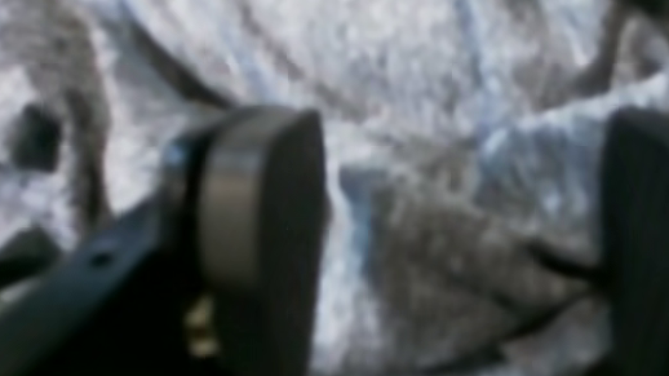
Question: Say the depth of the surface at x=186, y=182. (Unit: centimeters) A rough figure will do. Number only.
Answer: 9

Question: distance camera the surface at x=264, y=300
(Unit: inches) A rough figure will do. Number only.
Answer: 4

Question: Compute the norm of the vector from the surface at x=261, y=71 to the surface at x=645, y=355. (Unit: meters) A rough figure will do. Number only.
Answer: 0.13

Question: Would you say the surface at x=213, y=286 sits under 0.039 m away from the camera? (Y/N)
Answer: N.

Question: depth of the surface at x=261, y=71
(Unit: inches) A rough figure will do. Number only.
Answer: 7

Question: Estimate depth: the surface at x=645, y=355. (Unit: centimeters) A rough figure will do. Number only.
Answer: 9

